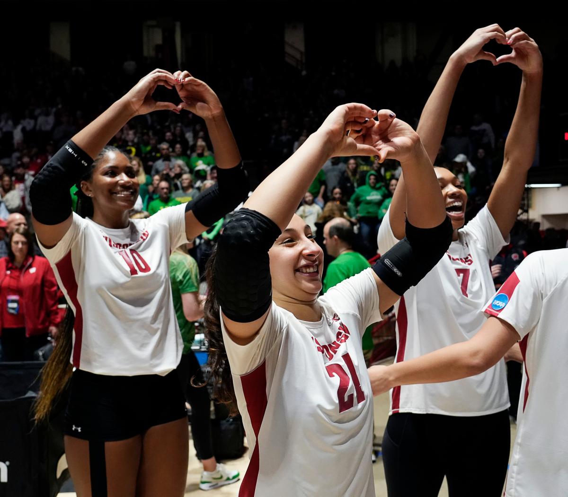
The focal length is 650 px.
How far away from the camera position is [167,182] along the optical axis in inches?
372

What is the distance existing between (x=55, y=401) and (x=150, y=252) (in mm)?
931

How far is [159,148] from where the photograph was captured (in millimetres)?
12211

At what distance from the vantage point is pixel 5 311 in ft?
19.8

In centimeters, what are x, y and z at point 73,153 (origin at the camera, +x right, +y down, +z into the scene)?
(-70, -31, 214)

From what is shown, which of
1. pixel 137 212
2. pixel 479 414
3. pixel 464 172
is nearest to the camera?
pixel 479 414

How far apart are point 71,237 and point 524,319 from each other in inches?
60.2

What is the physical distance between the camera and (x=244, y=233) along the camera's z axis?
4.07ft

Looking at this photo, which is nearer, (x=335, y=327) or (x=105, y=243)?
(x=335, y=327)

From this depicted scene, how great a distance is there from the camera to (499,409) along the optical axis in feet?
7.67

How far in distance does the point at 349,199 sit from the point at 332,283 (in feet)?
18.1

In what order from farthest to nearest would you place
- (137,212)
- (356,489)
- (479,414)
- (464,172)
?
(464,172) > (137,212) > (479,414) > (356,489)

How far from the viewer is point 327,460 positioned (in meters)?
1.48

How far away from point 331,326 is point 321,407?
259mm

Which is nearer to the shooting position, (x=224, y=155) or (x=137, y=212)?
(x=224, y=155)

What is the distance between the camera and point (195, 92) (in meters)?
2.38

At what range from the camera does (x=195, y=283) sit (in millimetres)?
4098

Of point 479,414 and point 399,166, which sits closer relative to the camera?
point 479,414

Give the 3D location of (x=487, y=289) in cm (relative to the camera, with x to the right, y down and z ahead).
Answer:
(77, 15, 246)

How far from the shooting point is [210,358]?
1.69 metres

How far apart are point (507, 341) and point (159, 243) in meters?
1.39

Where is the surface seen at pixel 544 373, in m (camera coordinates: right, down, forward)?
(0.67, 0.32, 1.65)

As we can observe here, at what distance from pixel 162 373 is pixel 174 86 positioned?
1.04 meters
